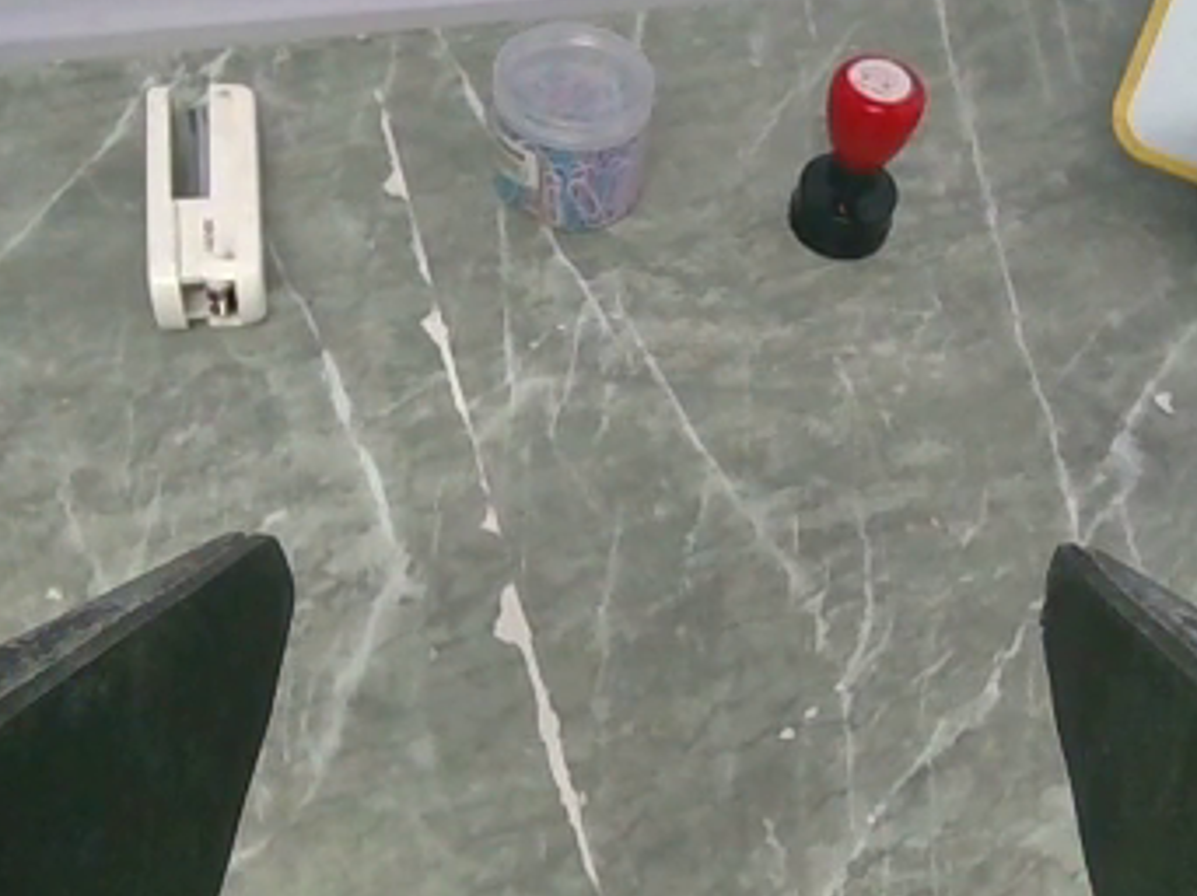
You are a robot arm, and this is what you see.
**Can the hand, opened 2cm, get around the white clip seen at (204, 162)? Write 1 for yes and 0 for no.**
0

